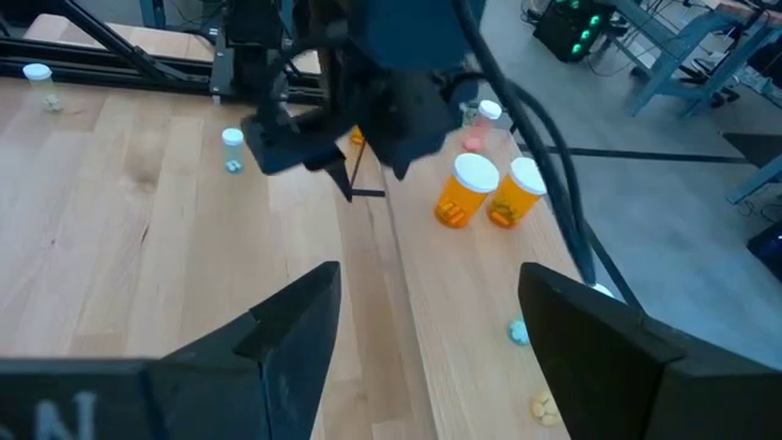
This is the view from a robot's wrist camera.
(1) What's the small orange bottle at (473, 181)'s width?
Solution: 4.0 cm
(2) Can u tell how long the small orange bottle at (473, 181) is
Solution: 7.5 cm
